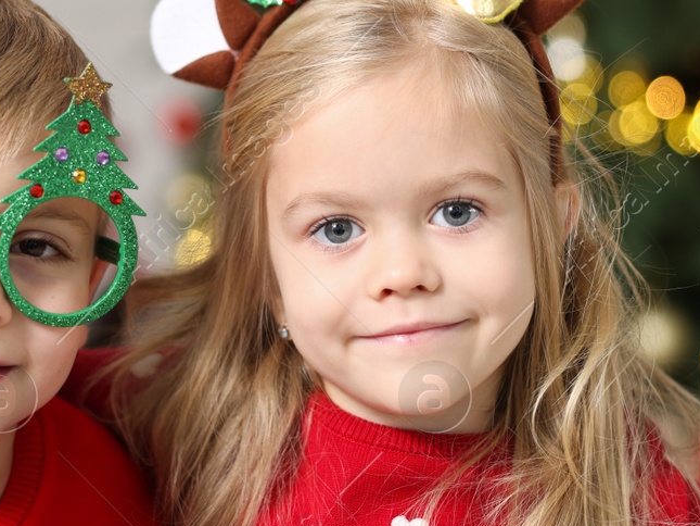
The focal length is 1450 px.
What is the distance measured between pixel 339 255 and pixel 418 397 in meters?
0.11

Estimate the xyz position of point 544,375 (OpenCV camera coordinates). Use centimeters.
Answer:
(14, 8, 109)

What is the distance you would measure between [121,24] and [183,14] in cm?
200

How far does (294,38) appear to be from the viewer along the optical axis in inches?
39.7

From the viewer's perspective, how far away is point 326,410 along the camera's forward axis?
1067mm

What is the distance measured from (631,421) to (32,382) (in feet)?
1.50

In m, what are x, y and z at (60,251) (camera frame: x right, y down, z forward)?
(-0.19, -0.01, 0.91)

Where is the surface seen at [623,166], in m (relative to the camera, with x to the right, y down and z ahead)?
(0.22, -0.08, 1.20)

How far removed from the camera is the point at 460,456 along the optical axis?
3.45 ft

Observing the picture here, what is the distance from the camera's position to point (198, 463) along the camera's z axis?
1100mm

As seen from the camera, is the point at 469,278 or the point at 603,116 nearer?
the point at 469,278

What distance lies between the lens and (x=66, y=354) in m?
0.91

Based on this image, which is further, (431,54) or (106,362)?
(106,362)

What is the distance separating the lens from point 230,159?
3.44ft

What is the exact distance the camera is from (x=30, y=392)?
90cm

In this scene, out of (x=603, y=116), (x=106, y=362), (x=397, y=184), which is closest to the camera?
(x=397, y=184)

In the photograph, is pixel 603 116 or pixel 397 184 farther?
pixel 603 116

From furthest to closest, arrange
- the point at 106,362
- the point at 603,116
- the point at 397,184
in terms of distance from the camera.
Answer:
the point at 603,116 → the point at 106,362 → the point at 397,184

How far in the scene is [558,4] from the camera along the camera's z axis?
1.05 m

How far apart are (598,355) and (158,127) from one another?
71.9 inches

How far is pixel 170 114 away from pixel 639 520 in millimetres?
1549

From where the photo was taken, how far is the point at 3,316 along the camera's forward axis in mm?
868

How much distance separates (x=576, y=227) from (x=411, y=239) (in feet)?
0.62
